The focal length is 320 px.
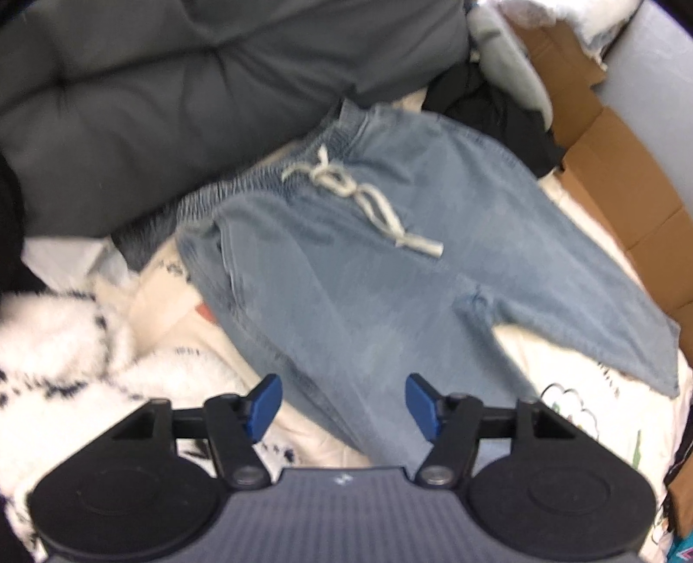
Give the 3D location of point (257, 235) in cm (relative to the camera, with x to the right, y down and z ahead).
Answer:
(-9.3, -7.7, 32.6)

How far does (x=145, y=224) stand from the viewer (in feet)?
1.144

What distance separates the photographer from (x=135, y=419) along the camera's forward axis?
0.251 feet

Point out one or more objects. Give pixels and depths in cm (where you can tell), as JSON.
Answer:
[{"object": "white fluffy blanket", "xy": [52, 338]}, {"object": "dark grey cushion", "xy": [173, 87], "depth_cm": 23.6}, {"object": "white drawstring", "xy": [360, 195], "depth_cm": 38.3}]

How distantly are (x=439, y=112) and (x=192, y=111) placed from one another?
364mm

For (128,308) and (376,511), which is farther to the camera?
(128,308)

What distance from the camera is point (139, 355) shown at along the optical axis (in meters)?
0.286

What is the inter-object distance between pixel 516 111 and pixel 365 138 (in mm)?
287

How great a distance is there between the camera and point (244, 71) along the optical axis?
0.915 ft

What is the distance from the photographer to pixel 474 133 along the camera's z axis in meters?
0.424

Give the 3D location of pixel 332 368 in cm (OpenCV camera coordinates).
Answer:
(-1.3, 5.5, 30.0)

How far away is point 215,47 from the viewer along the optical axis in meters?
0.235

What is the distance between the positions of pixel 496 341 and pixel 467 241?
133 mm

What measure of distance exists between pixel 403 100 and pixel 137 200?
1.379 ft

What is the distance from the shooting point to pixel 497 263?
15.65 inches

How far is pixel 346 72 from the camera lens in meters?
0.352

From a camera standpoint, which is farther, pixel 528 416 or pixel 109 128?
pixel 109 128

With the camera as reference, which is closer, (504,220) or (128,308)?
(128,308)
